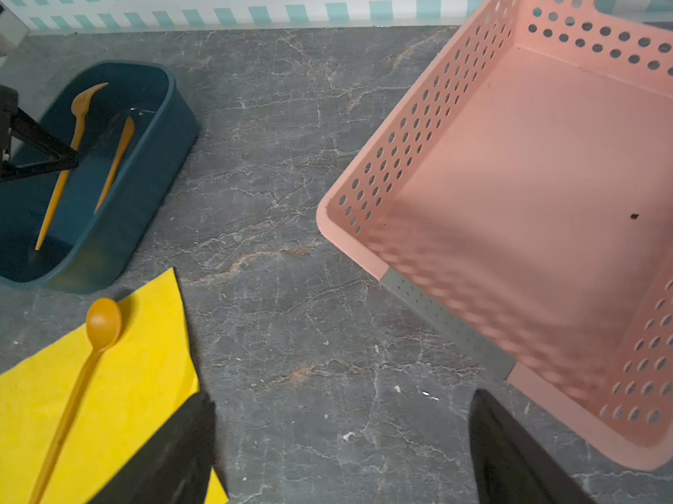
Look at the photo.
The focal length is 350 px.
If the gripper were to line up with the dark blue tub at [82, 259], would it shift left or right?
Easy: left.
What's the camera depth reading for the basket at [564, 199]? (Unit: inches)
Close to 11.2 in.
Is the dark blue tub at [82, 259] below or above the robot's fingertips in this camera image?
In the camera image, the dark blue tub at [82, 259] is above the robot's fingertips.
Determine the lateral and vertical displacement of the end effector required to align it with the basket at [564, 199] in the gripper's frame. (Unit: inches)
Aligning the claw with the basket at [564, 199] in the end effector's frame takes 7.2 in right and 1.2 in down.
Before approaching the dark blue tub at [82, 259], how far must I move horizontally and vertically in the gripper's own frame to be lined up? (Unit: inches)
The gripper should go 8.7 in left and 3.2 in down.
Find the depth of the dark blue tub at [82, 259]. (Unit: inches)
It's about 12.0 in away.
